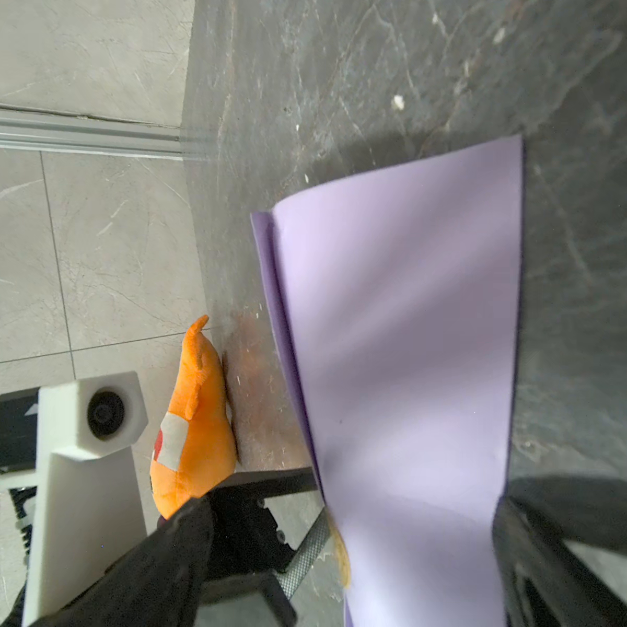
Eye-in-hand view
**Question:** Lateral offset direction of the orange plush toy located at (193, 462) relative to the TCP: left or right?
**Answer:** left

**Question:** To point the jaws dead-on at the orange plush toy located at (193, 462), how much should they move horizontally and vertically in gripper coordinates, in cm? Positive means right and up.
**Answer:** (-18.5, -22.4)

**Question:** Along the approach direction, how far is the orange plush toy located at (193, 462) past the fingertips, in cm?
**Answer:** 21.6

